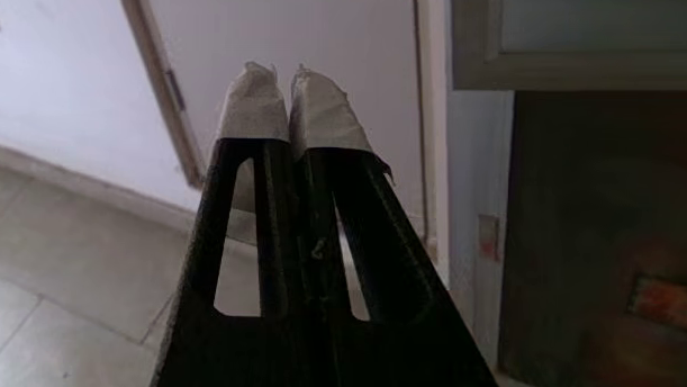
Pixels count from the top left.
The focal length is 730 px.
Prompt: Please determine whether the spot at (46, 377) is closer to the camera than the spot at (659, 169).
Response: no

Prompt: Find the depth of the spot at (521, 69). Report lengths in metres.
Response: approx. 0.541 meters

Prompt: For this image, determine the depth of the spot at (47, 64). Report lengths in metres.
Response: approx. 1.489 meters

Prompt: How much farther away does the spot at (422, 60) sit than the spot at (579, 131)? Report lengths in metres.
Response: approx. 0.314 meters

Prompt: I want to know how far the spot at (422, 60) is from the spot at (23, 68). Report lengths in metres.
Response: approx. 0.956 meters

